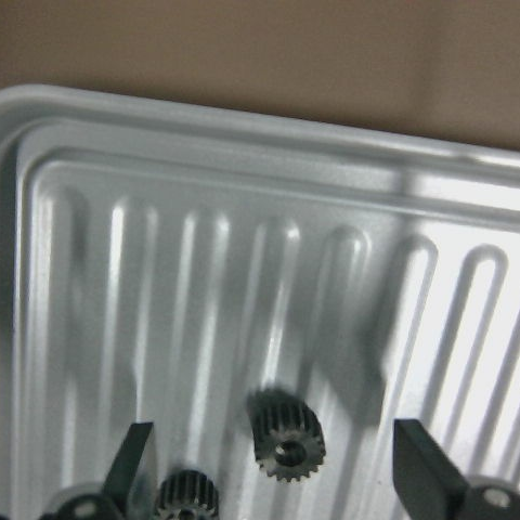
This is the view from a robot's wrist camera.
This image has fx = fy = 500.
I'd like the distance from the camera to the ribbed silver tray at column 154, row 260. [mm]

142 mm

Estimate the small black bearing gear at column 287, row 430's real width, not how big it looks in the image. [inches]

0.8 in

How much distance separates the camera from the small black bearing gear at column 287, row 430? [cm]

14.5 cm

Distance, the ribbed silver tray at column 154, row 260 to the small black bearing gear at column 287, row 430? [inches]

2.5 in

